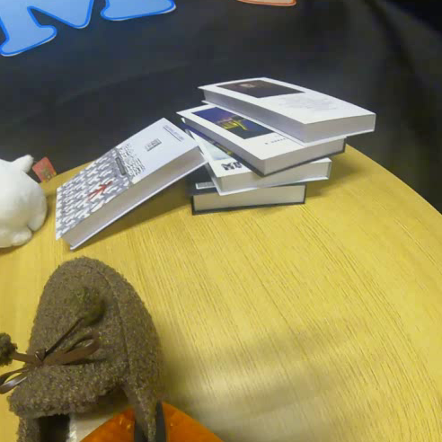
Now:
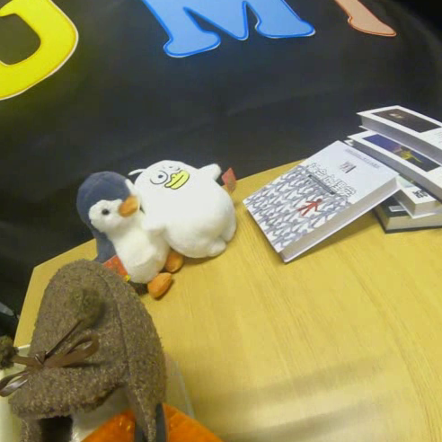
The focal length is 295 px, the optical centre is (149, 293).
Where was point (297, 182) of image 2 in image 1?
[103, 166]
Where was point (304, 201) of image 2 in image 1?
[98, 185]
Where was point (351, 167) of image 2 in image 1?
[156, 144]
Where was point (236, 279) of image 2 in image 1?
[28, 268]
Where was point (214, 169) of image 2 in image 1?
[26, 160]
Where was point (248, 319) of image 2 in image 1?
[22, 307]
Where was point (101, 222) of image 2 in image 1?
out of view
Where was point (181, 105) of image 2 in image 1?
[12, 100]
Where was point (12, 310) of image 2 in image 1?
out of view
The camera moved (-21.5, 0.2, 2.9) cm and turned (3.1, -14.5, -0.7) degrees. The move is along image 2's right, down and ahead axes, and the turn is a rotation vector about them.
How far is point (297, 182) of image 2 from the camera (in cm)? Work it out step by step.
In image 1: (103, 166)
Lens distortion: too large to triangulate
Depth ≈ 43.2 cm
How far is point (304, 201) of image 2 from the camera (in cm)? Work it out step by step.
In image 1: (98, 185)
Lens distortion: too large to triangulate
Depth ≈ 40.2 cm
